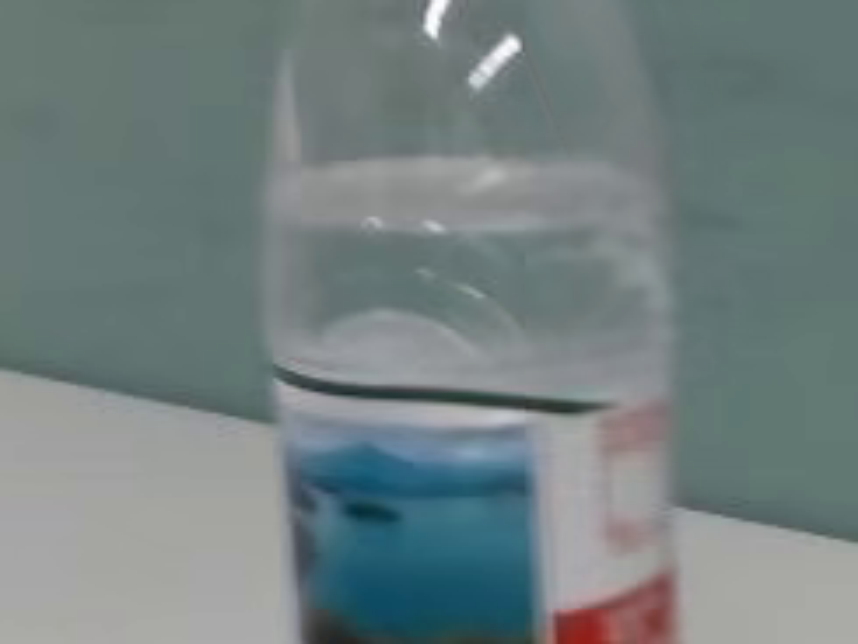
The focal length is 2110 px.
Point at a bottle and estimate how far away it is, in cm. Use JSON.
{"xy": [467, 194], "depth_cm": 30.3}
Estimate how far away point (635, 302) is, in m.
0.319
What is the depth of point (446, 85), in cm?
30.3
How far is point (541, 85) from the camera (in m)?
0.309
